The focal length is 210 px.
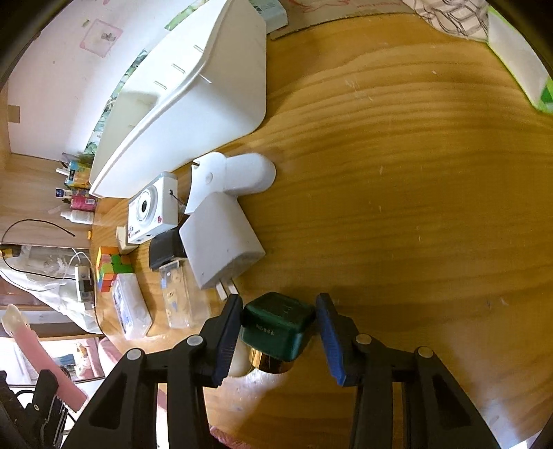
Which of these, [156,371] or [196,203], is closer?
[156,371]

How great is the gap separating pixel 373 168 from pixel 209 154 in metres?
0.134

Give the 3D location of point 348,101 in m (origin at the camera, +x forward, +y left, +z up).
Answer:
(0.130, -0.052, 0.108)

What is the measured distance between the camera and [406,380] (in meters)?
0.061

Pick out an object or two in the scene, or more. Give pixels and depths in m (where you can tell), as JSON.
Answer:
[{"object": "white charger", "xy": [221, 238], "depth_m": 0.138}, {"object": "pink clip", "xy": [35, 362]}, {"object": "clear bottle", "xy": [172, 286]}, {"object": "small dark green bottle cap", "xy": [276, 325], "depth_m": 0.103}]

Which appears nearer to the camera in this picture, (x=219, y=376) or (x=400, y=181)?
(x=219, y=376)

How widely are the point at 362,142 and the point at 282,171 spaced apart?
6.3 centimetres

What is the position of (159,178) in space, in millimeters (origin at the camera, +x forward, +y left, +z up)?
(182, 121, 66)

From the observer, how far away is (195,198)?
171mm

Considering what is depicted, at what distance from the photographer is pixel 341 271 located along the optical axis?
0.423 ft

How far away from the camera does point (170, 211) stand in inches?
7.13

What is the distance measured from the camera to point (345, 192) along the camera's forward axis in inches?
5.13

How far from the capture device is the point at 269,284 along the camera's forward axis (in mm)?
154

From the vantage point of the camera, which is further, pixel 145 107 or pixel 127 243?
pixel 145 107

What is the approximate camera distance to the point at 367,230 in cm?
12.3

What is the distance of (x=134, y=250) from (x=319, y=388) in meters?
0.311

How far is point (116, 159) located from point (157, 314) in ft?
0.636

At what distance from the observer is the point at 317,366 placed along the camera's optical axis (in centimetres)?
13.1
